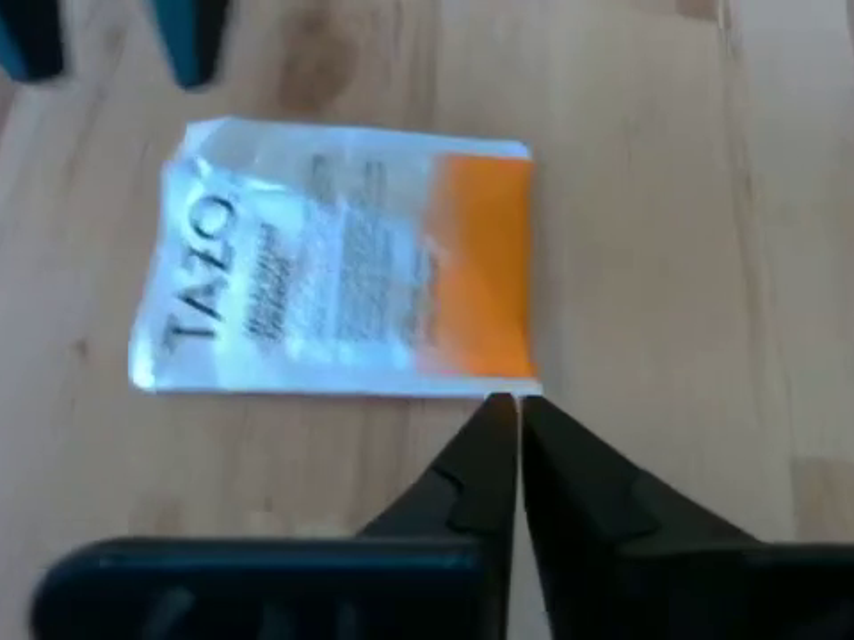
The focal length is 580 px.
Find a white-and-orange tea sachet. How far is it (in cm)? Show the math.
Pixel: (342, 262)
Endpoints: (154, 254), (531, 262)
Size in the image = sqrt((531 - 154)^2 + (262 - 254)^2) = 377 px
True size: about 8.2 cm
Distance from the camera = focal length * true size / size in the image = 580 * 8.2 / 377 = 12.6 cm
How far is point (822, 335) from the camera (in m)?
0.14
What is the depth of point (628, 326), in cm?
13.2
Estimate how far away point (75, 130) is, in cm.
12.9
